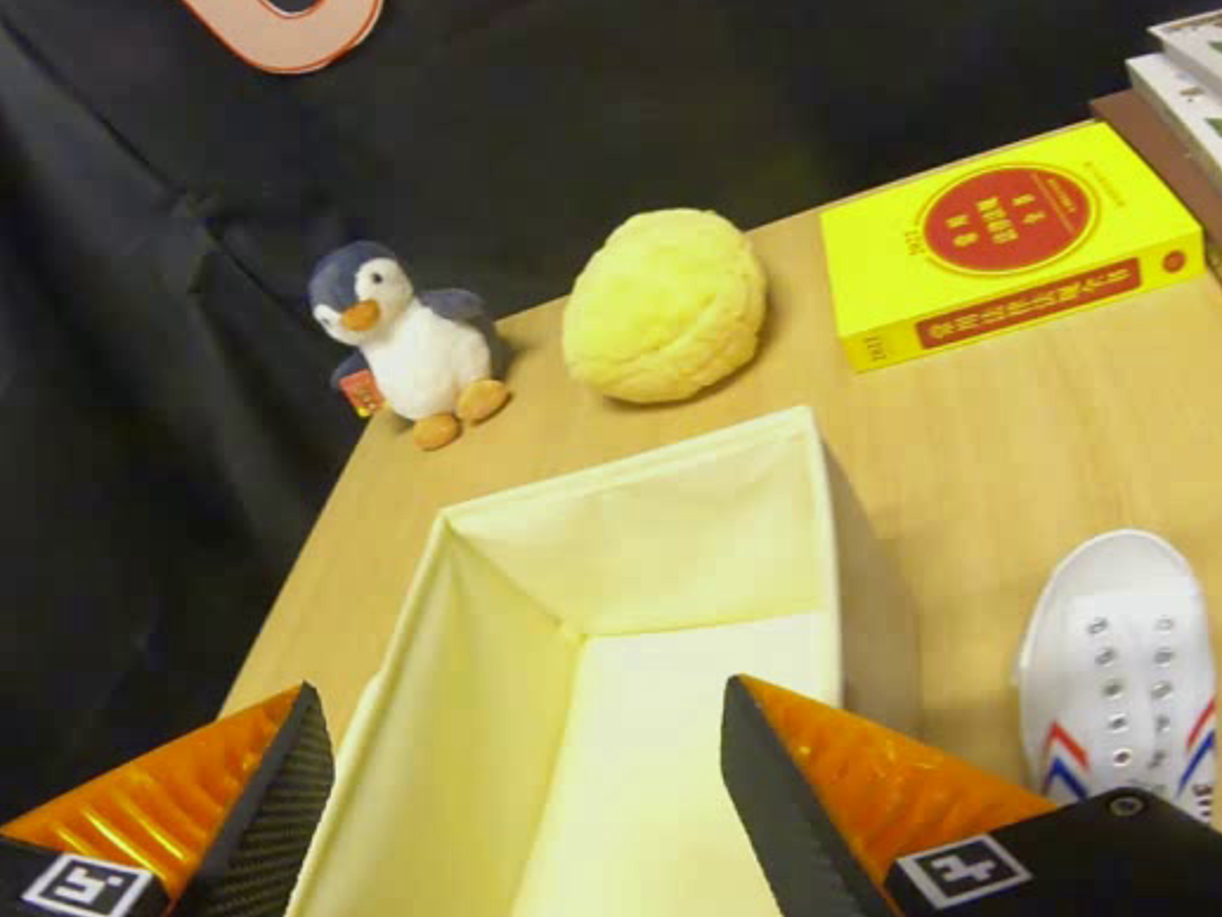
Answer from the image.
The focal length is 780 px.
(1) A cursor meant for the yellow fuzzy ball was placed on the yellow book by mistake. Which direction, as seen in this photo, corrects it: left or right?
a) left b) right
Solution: a) left
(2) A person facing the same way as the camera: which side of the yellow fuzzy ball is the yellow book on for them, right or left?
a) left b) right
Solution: b) right
